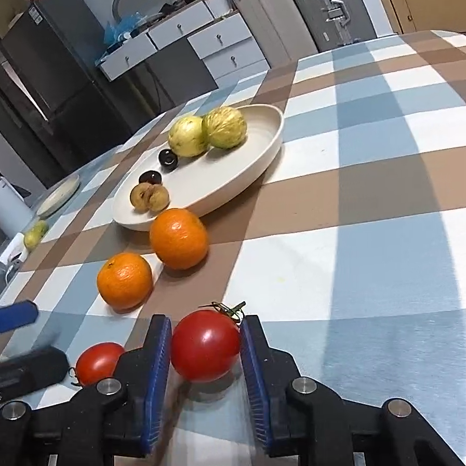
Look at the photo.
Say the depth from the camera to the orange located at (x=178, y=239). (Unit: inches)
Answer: 8.2 inches
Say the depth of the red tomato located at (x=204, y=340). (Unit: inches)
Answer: 4.8 inches
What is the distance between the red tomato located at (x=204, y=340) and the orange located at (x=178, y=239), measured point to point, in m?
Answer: 0.096 metres
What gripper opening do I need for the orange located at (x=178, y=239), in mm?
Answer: 37 millimetres
